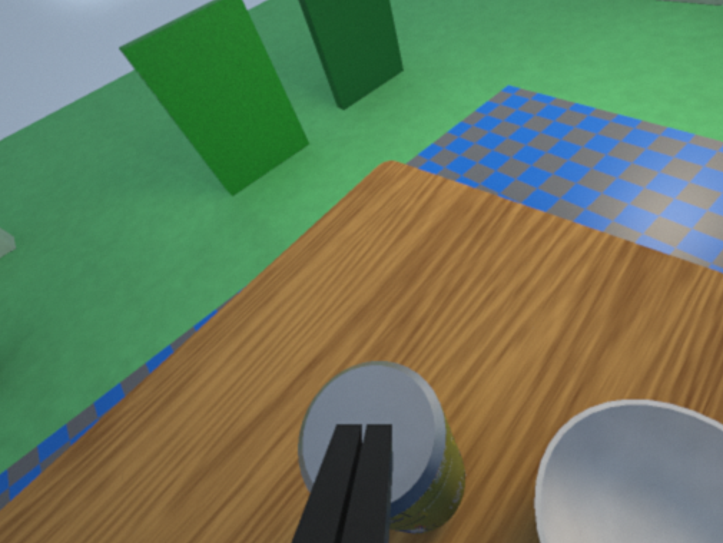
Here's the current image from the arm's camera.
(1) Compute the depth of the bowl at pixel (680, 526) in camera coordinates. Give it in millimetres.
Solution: 182 mm
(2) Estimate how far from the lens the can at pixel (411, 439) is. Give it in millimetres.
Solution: 146 mm
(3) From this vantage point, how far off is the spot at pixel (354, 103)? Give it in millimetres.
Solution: 2182 mm
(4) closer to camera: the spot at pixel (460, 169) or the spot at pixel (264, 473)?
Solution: the spot at pixel (264, 473)
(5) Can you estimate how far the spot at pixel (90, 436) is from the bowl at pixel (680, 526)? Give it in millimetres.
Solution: 449 mm
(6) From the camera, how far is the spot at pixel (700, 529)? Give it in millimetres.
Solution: 178 mm
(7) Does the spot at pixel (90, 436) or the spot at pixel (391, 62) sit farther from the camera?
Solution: the spot at pixel (391, 62)
